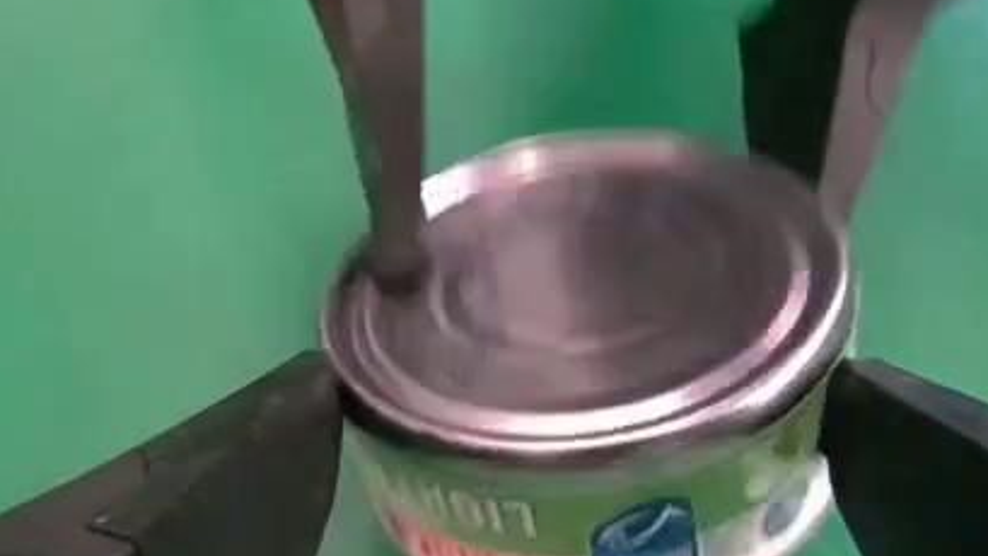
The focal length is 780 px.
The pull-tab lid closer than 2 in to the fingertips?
yes

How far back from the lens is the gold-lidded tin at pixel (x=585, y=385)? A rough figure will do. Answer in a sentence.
From the lens, the gold-lidded tin is about 4 in away.

